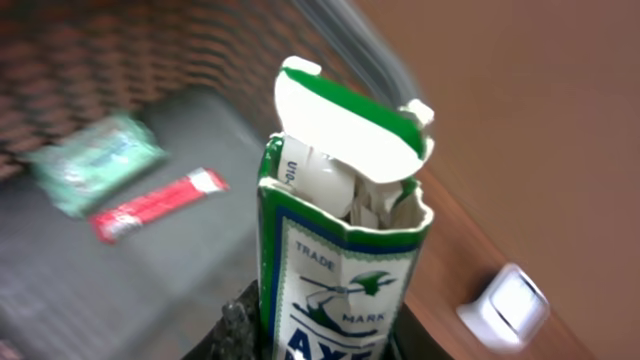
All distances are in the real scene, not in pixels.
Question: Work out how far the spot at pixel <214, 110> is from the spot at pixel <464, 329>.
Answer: 572 mm.

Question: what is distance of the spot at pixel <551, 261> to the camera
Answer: 623 mm.

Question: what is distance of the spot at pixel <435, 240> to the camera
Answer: 629 mm.

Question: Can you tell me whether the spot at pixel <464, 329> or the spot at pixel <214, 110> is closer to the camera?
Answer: The spot at pixel <214, 110>.

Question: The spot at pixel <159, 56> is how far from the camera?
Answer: 381 mm.

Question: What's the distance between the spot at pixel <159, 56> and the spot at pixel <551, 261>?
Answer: 746 mm.

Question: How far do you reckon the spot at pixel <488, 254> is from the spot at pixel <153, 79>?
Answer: 684 mm.

